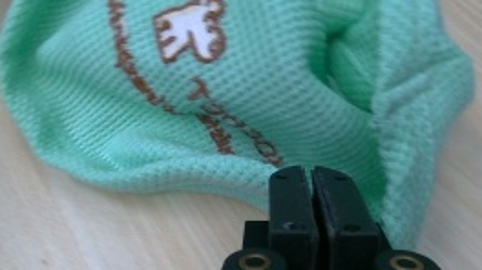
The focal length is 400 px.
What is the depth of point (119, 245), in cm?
13.2
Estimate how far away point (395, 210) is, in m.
0.09
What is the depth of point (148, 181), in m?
0.11
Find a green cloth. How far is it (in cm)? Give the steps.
Location: (205, 68)
Edges: (8, 17), (458, 109)
Size in pixels = √((458 − 8)² + (109 − 17)²) = 459 px
True size ≈ 13.3 cm
Distance = focal length × true size ÷ size in pixels = 400 × 13.3 ÷ 459 = 11.6 cm
